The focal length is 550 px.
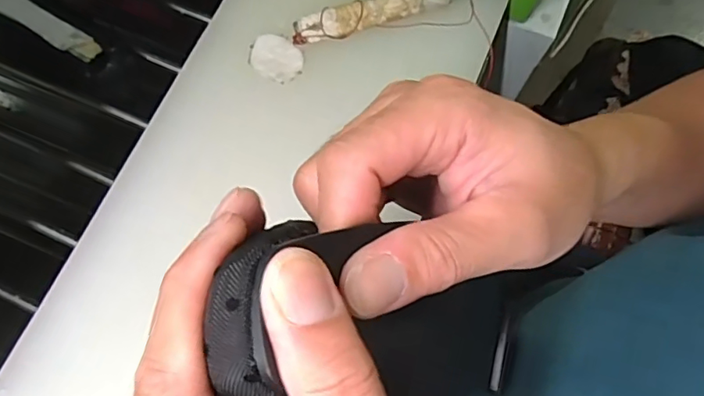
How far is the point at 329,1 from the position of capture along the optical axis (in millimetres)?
502

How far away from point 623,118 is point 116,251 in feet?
1.223

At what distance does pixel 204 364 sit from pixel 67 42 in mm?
456

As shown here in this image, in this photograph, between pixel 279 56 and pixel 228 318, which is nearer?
pixel 228 318

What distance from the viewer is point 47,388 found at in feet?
1.262

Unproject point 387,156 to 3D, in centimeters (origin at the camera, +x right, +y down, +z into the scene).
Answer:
(1.2, -1.3, 18.0)

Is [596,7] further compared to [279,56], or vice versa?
[596,7]

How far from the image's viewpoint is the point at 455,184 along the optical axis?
7.91 inches

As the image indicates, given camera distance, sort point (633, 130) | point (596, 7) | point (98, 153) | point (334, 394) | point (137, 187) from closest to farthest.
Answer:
point (334, 394) < point (633, 130) < point (137, 187) < point (98, 153) < point (596, 7)

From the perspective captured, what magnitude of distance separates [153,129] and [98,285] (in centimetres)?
13.7

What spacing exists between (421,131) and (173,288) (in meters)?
0.093

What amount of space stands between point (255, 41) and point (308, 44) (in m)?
0.047

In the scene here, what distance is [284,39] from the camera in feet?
1.578

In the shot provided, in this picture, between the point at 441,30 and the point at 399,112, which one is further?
the point at 441,30

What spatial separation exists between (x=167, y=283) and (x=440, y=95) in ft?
0.354

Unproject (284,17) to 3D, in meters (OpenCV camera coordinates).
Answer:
(-0.062, -0.163, 0.496)

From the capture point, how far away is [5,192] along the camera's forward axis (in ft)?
2.310

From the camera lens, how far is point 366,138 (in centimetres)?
17.9

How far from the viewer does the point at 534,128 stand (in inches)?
7.83

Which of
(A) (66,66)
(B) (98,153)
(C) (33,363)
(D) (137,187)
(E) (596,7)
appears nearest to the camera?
(C) (33,363)

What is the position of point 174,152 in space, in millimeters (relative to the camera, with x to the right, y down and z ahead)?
(-149, -38, 457)

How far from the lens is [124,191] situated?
1.487ft

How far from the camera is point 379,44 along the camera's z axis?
0.483 metres
